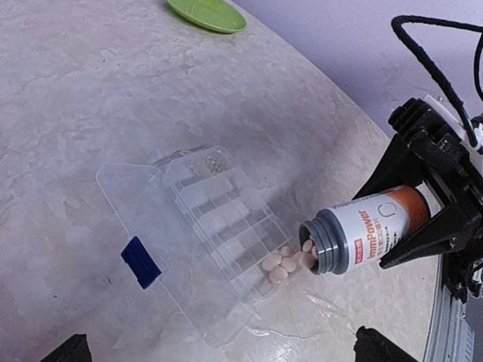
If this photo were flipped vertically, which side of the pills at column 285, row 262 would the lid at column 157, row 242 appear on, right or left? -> left
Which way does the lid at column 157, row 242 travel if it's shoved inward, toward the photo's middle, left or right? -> right
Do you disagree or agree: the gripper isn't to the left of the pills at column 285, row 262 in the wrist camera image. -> disagree
